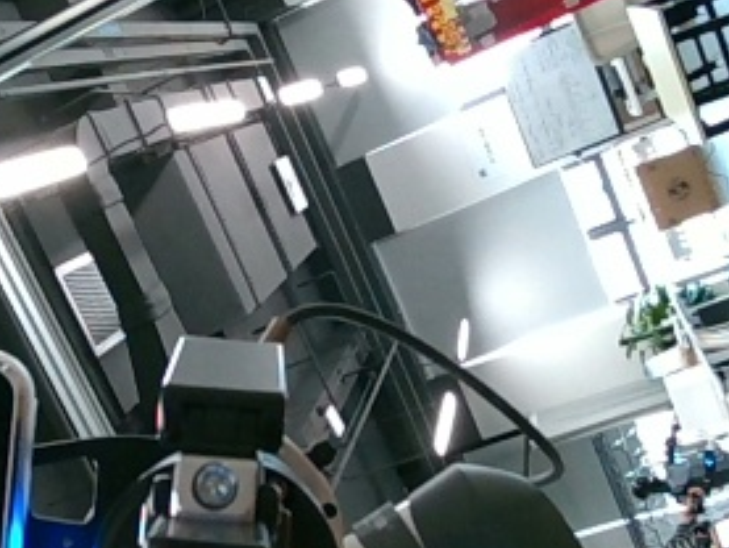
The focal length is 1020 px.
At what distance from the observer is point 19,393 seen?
202 mm

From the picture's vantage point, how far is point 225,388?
0.560 feet

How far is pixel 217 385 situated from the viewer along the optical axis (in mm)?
171

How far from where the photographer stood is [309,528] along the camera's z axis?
0.712ft

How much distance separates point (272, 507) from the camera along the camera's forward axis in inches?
6.55

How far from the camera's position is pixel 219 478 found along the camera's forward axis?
16.5cm

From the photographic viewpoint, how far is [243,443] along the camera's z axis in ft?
0.561

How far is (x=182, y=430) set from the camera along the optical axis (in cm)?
17.1

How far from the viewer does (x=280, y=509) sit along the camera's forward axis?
0.176 m
